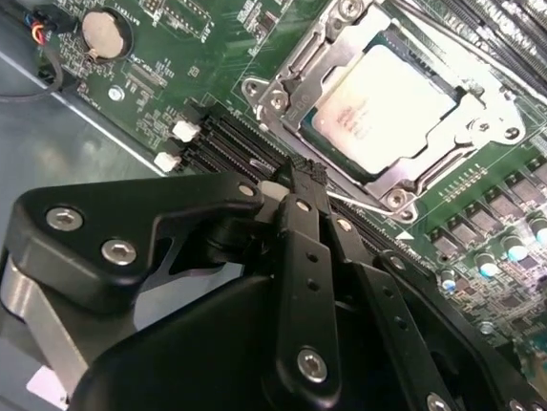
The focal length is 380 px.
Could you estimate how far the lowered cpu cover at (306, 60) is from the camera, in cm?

15.0 centimetres.

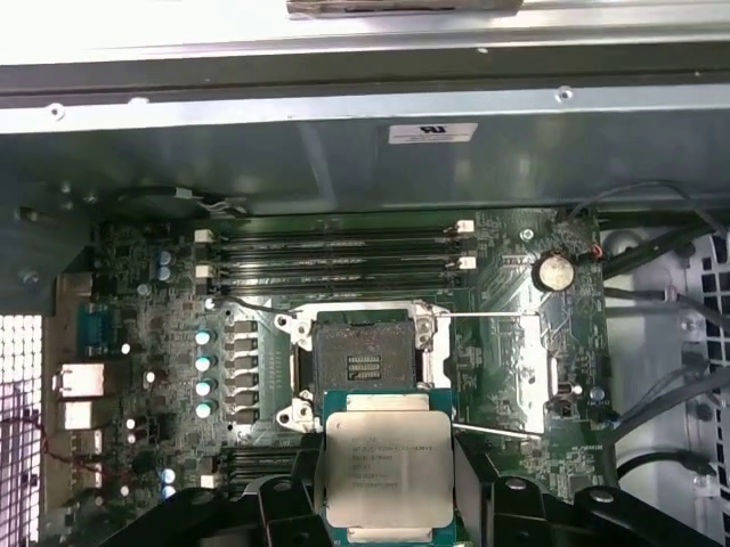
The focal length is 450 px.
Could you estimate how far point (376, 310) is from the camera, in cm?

26.4 centimetres.

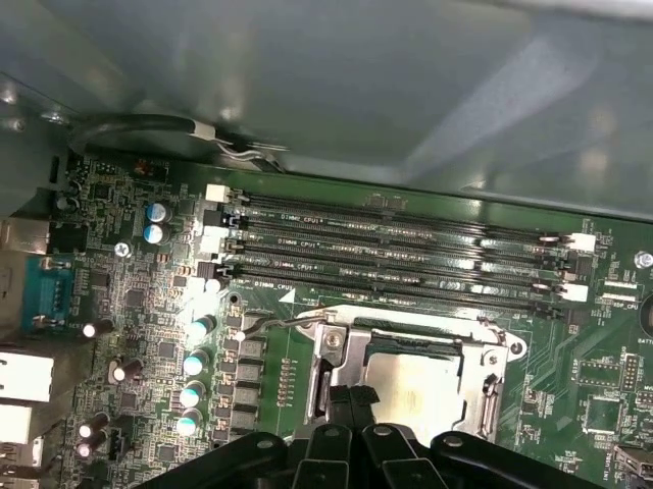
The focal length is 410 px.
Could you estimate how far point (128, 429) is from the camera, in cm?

17.6 centimetres.

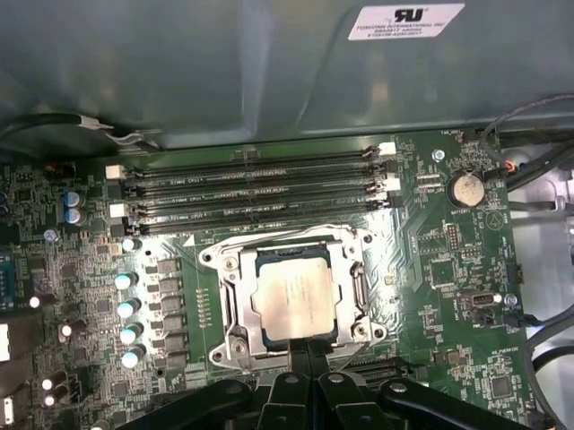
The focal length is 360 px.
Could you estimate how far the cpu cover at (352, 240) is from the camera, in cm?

20.7 centimetres.

